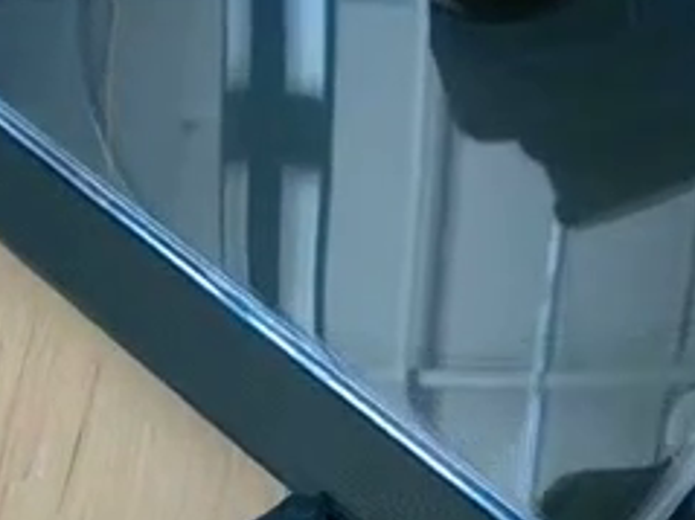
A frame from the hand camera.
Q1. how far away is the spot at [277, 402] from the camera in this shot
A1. Roughly 122 mm

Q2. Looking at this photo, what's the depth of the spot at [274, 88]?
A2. Roughly 137 mm

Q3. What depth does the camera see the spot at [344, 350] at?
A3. Roughly 122 mm

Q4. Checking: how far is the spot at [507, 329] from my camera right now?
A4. Roughly 119 mm

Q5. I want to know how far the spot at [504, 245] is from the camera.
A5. Roughly 122 mm

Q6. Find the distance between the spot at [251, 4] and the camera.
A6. Roughly 143 mm

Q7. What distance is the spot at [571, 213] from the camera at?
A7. Roughly 122 mm

